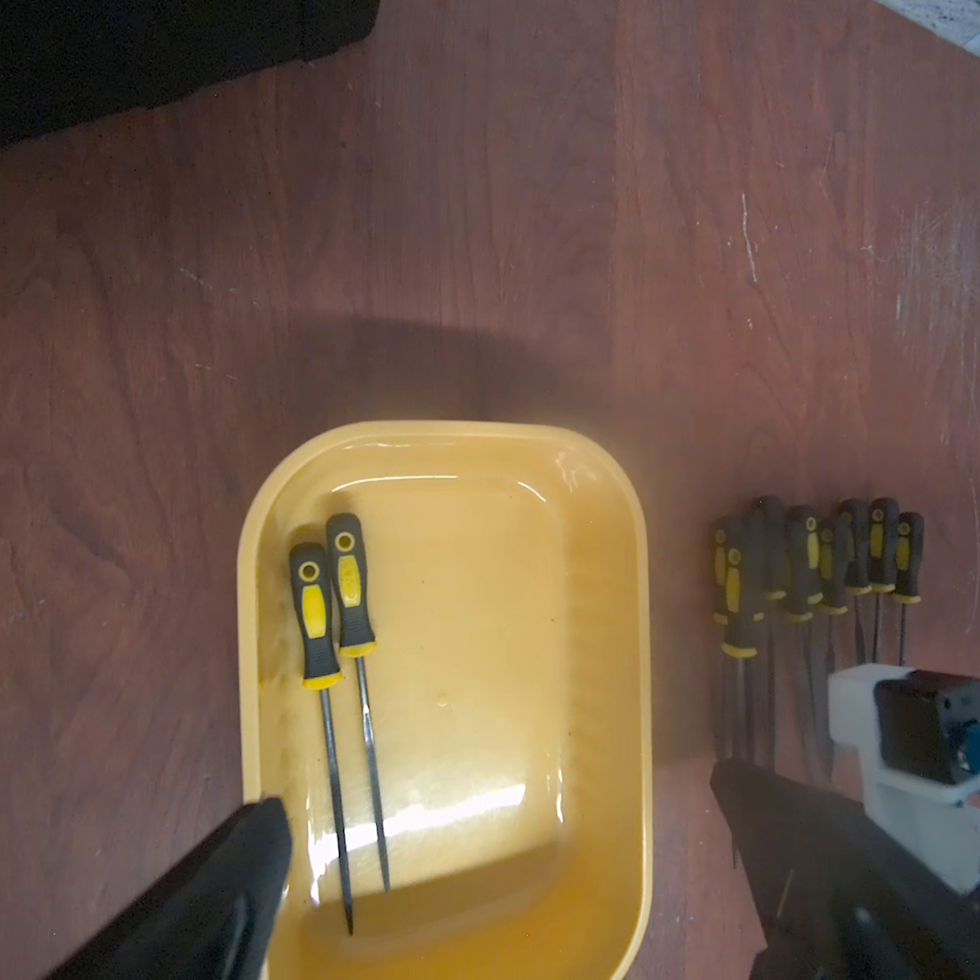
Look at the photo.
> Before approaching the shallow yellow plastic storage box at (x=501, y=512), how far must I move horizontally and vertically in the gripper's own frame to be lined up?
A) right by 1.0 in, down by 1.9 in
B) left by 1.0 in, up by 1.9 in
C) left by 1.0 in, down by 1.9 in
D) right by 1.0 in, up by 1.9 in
C) left by 1.0 in, down by 1.9 in
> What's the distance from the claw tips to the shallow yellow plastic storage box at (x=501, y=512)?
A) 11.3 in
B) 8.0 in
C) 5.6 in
B) 8.0 in
